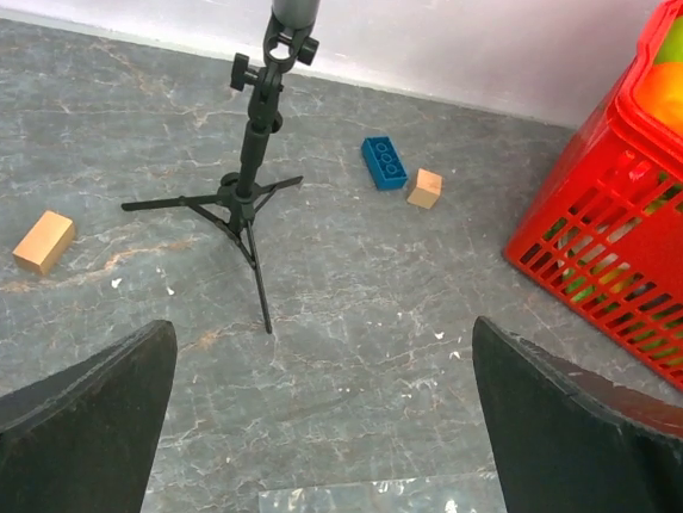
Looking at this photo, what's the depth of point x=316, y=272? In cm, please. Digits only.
52.2
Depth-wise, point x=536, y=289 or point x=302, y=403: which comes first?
point x=302, y=403
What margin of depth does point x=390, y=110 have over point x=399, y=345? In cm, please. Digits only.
17.4
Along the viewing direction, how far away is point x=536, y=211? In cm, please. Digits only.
52.7
